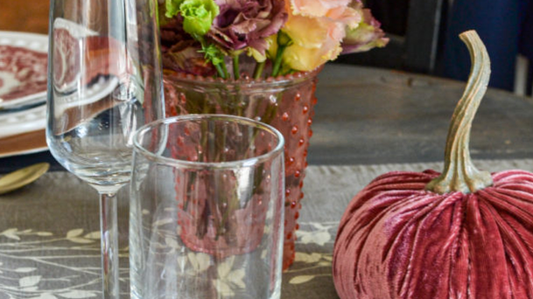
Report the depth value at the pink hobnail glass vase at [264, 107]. 837 millimeters.
